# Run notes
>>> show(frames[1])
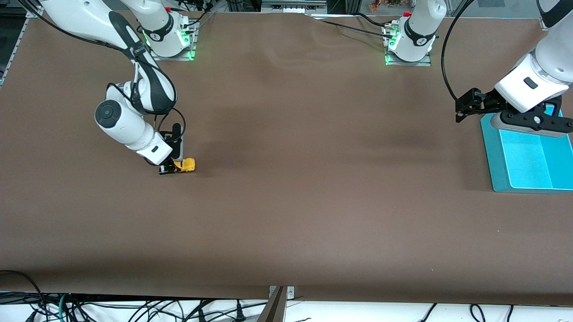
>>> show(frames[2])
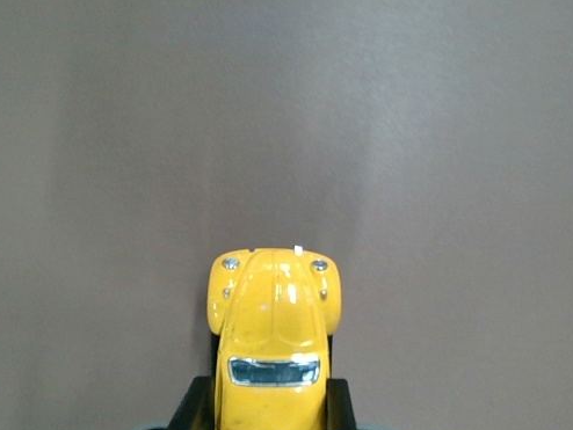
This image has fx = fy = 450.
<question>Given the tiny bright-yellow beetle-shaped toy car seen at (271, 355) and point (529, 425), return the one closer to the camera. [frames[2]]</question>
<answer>tiny bright-yellow beetle-shaped toy car seen at (271, 355)</answer>
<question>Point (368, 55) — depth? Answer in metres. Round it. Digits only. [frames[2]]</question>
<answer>0.21</answer>
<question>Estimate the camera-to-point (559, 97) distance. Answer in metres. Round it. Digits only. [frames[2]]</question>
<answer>0.21</answer>
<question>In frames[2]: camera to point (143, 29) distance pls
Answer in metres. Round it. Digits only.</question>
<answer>0.21</answer>
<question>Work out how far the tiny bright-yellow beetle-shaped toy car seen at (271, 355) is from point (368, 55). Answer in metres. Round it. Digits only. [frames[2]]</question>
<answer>0.15</answer>
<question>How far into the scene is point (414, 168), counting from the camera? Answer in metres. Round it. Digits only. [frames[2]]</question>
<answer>0.21</answer>
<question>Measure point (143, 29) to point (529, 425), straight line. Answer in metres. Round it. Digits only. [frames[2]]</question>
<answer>0.26</answer>
